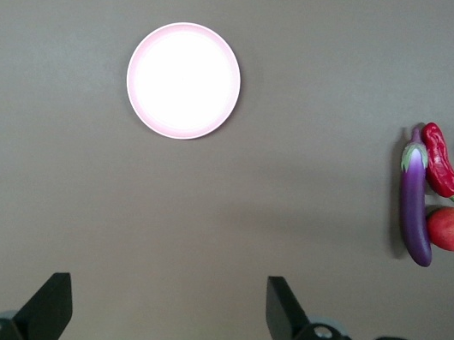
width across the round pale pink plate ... 197 mm
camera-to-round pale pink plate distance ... 596 mm
